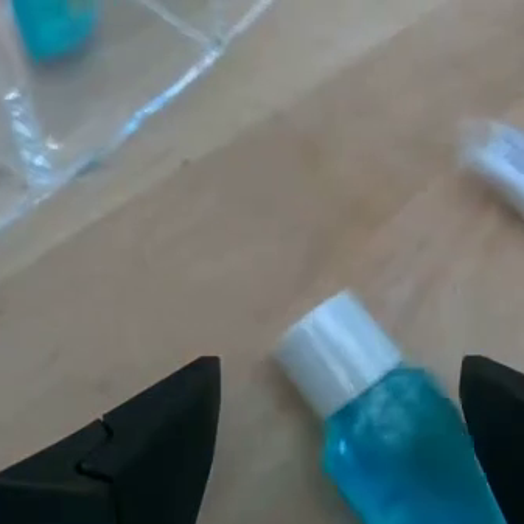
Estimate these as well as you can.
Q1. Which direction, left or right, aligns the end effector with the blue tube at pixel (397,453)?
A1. Right.

